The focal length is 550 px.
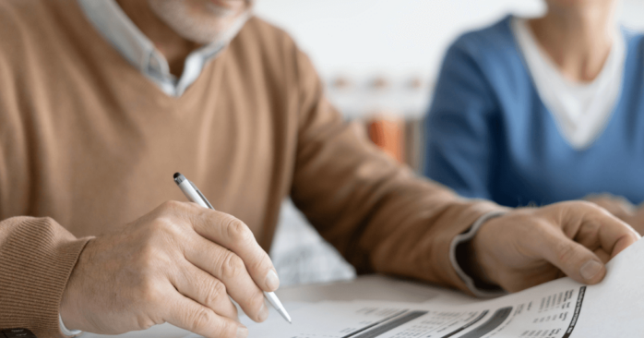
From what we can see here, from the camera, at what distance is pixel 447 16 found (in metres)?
3.10

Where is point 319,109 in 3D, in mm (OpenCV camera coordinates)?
(-4, -113, 1042)

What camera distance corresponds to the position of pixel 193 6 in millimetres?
799

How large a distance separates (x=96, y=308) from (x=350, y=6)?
2.66 m

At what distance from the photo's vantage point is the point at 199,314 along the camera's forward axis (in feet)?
1.52

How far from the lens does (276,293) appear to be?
0.69 m

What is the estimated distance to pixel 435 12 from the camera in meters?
3.08

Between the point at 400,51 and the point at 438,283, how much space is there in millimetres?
2463

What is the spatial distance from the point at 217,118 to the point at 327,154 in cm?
21

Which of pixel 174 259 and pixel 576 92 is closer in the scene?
pixel 174 259

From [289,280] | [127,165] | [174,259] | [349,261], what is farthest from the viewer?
[289,280]

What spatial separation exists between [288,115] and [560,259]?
0.57m

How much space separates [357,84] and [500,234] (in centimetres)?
238

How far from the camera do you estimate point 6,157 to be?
748mm

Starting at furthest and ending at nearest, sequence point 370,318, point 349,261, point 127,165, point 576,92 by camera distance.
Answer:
point 576,92 → point 349,261 → point 127,165 → point 370,318

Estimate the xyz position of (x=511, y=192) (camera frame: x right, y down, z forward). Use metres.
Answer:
(0.44, 0.05, 1.27)

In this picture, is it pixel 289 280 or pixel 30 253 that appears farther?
pixel 289 280

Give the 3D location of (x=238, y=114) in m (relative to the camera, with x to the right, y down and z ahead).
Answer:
(-0.14, -0.09, 0.94)

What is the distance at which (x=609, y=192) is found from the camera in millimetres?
1266

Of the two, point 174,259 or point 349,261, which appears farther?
point 349,261

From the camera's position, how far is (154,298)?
45 cm

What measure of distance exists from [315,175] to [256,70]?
0.22m

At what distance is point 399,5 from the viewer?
119 inches
